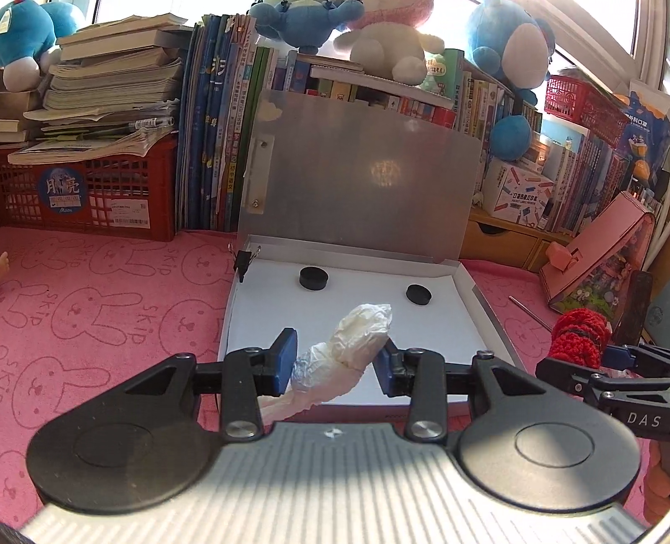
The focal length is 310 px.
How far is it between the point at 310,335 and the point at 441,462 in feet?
0.867

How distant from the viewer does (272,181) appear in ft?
1.247

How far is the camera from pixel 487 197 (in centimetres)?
49.6

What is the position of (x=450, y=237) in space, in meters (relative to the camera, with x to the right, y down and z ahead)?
(0.170, -0.037, 0.436)

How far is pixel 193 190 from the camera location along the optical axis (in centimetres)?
38.1

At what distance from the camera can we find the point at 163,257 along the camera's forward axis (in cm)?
35.4

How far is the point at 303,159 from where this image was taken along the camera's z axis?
380 millimetres

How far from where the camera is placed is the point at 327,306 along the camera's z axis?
34.9cm

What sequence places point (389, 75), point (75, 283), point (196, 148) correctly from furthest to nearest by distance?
point (389, 75) → point (196, 148) → point (75, 283)

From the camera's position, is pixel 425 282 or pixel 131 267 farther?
pixel 425 282

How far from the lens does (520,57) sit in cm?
37.1

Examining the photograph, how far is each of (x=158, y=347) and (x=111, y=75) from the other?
1.057ft

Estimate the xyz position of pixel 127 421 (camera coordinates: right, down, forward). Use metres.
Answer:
(-0.047, 0.036, 0.053)

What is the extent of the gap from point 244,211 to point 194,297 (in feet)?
0.421

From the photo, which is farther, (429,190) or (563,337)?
(429,190)

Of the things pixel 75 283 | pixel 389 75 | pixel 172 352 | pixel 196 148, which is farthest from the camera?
pixel 389 75

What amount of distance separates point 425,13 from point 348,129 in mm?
257

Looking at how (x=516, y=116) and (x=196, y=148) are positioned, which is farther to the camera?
(x=516, y=116)

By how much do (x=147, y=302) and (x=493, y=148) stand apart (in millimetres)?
539

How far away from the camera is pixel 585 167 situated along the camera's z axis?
0.471 metres

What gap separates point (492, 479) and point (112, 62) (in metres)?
0.450

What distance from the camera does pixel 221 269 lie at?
364mm

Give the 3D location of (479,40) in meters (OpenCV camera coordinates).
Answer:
(0.237, -0.363, 0.376)
